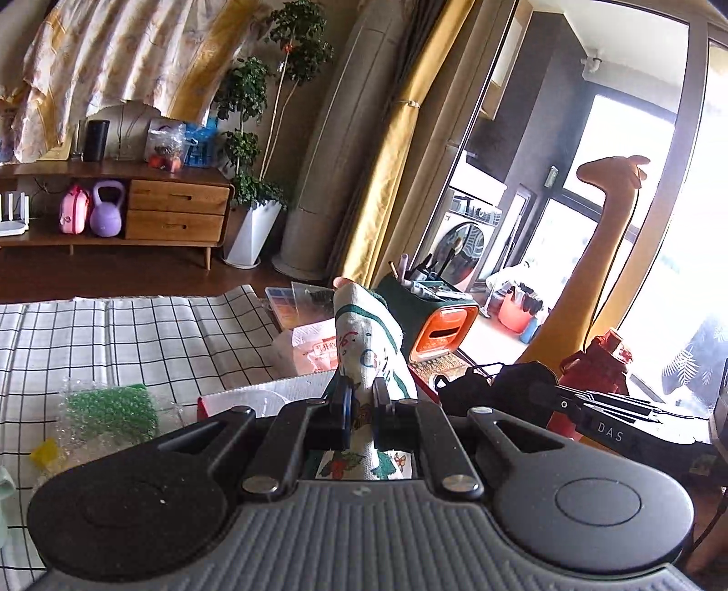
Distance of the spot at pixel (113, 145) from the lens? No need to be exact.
1.3 metres.

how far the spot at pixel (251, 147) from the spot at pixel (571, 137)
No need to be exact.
2.7 metres.

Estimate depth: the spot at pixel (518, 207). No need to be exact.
2.6 metres.

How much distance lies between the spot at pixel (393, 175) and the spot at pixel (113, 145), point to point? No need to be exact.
1.5 metres.

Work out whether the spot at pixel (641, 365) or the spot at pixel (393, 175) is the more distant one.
The spot at pixel (641, 365).

